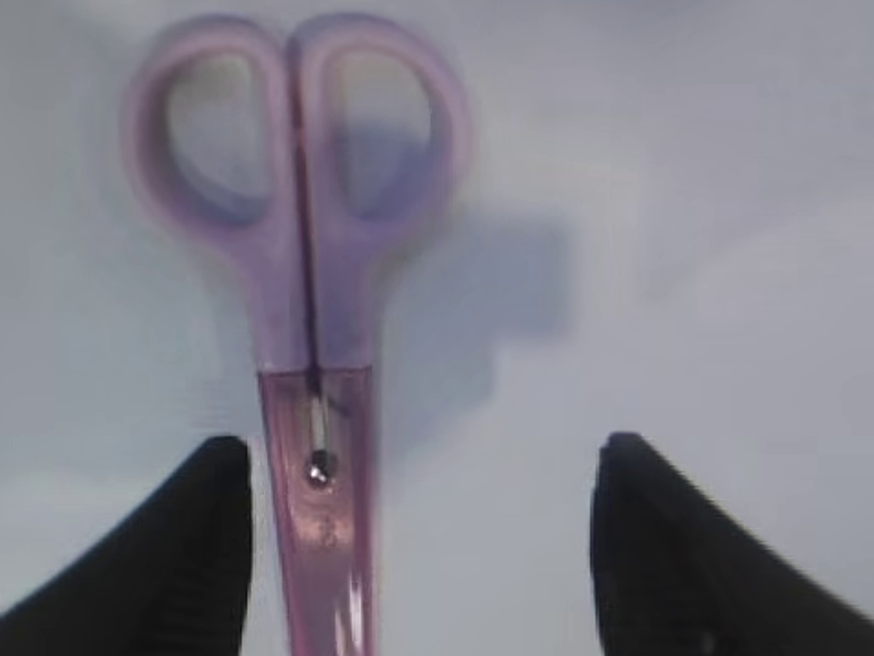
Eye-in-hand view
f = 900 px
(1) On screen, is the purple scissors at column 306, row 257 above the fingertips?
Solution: Yes.
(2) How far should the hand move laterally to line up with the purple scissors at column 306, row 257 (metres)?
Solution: Left by 0.019 m.
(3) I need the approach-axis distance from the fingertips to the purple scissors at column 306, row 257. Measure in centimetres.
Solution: 3.4 cm.
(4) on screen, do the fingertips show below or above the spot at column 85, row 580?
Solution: Above.
